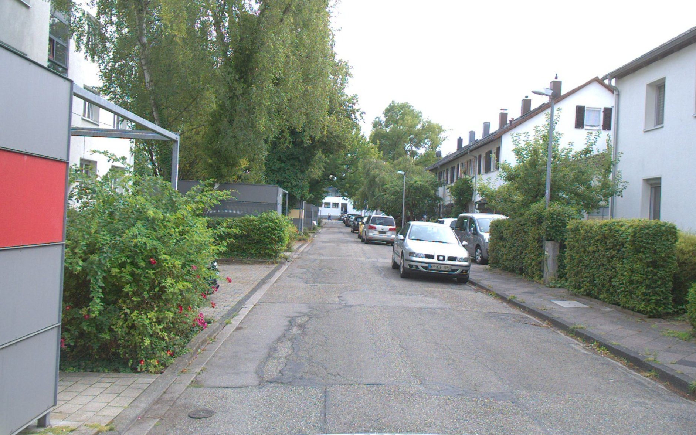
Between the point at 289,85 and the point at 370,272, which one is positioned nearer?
the point at 370,272

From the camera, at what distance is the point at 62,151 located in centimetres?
405

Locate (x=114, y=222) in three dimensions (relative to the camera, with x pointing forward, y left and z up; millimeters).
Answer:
(6290, 2449, -47)

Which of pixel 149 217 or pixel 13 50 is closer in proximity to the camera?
pixel 13 50

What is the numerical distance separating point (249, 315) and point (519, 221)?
979 cm

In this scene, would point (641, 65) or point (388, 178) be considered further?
point (388, 178)

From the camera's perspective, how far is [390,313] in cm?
940

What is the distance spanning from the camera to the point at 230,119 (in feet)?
60.7

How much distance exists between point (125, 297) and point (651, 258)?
806 cm

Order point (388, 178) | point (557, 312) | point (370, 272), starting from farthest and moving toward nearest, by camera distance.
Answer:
point (388, 178) > point (370, 272) > point (557, 312)

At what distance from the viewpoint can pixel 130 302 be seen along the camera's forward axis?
5865mm

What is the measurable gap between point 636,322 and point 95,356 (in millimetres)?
7664

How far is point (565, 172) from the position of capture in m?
17.8

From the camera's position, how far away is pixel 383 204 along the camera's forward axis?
51.4 m

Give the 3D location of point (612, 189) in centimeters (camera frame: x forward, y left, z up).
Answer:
(1665, -742, 76)

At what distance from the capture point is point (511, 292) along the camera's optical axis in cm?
1271

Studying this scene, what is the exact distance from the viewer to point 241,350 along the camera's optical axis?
22.3 ft

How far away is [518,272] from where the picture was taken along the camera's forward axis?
16896 millimetres

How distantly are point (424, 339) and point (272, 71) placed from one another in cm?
1066

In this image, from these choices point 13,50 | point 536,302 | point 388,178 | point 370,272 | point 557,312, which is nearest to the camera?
point 13,50

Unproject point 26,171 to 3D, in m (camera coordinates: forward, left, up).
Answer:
(3.59, 1.92, 0.26)

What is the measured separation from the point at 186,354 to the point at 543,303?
7.25 m

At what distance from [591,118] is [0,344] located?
112 feet
